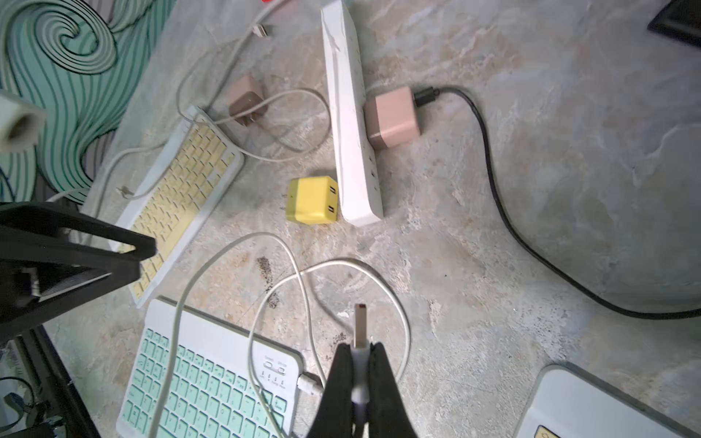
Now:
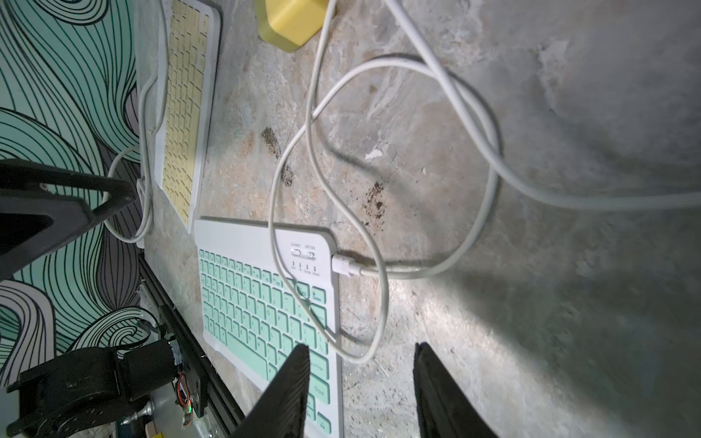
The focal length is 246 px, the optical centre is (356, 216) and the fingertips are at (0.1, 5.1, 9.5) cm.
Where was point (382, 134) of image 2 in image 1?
[350, 304]
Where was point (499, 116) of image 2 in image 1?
[411, 324]
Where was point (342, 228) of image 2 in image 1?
[311, 355]
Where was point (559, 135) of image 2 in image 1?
[435, 346]
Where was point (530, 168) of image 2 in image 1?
[421, 357]
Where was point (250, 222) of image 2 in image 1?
[225, 324]
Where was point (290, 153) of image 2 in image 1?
[281, 286]
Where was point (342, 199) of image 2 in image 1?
[315, 335]
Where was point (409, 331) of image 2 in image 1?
out of view
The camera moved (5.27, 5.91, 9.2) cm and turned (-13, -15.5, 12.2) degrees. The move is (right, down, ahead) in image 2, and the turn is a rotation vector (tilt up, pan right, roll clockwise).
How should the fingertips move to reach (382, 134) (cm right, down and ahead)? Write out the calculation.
Match in image 1: (350, 304)
Lens distortion: small, but non-square pixels can throw off triangulation
Depth: about 13.5 cm
Right of the camera: about 1.4 cm
Down from the camera: about -4.2 cm
From the fingertips = (right, down, depth) - fingertips = (1.4, -4.2, 13.5) - (0.1, 5.1, 9.5) = (1.3, -9.3, 4.0) cm
Would the fingertips close on that exact spot? no
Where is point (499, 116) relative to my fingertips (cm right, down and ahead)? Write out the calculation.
Match in image 1: (411, 324)
Lens distortion: small, but non-square pixels can throw off triangulation
Depth: about 10.1 cm
Right of the camera: about 5.8 cm
Down from the camera: about -3.8 cm
From the fingertips = (right, down, depth) - fingertips = (5.8, -3.8, 10.1) - (0.1, 5.1, 9.5) = (5.7, -8.9, 0.6) cm
Would the fingertips close on that exact spot? no
